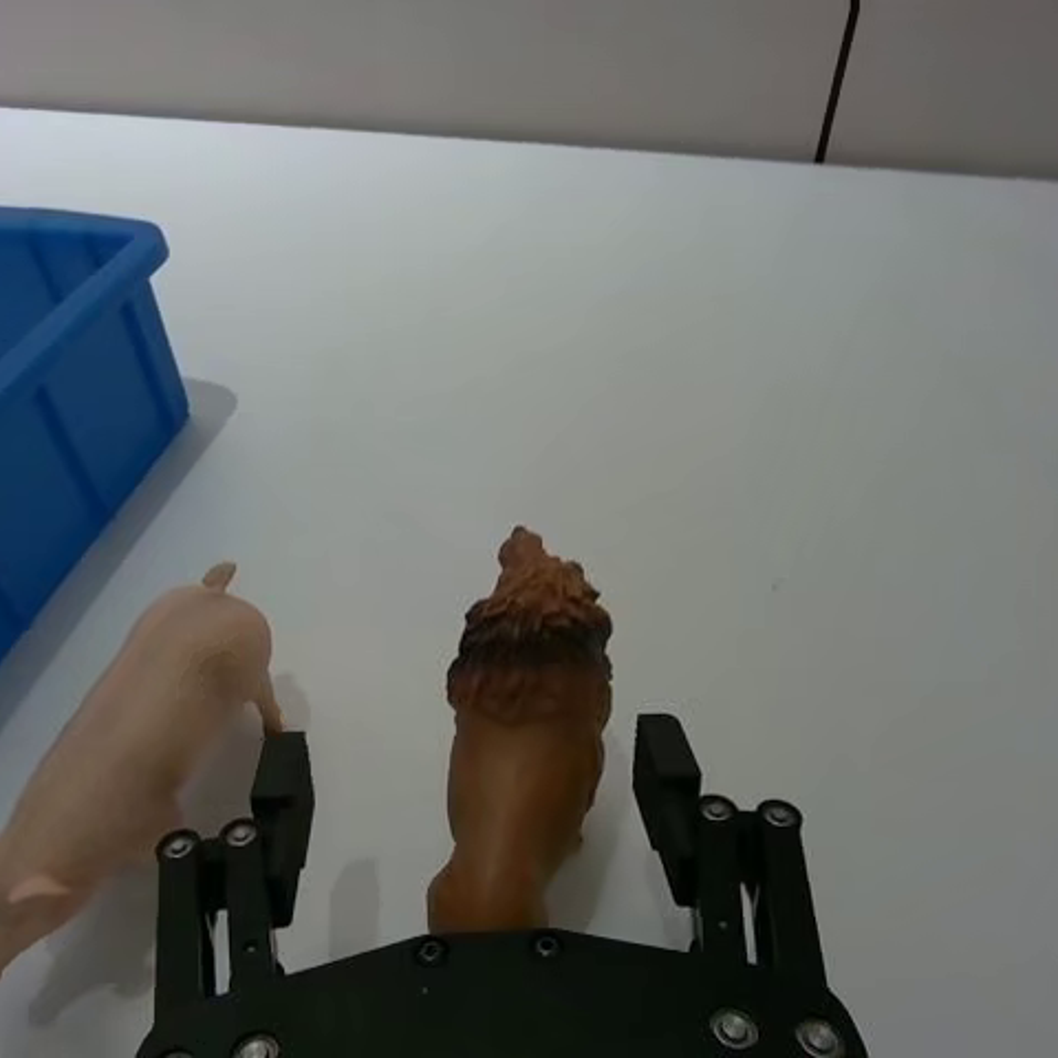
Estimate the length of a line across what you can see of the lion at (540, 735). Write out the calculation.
Real span ≈ 2.8 cm
Endpoints: (455, 727), (602, 741)
Apparent span = sqrt((602 - 455)^2 + (741 - 727)^2) = 148 px
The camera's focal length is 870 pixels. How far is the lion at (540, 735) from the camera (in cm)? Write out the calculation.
Distance = focal length * real span / apparent span = 870 * 2.8 / 148 = 16.5 cm
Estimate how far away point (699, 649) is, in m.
0.244
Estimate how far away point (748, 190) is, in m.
0.410
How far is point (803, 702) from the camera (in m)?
0.229
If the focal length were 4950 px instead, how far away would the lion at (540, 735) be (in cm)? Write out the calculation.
Distance = focal length * real span / apparent span = 4950 * 2.8 / 148 = 93.6 cm
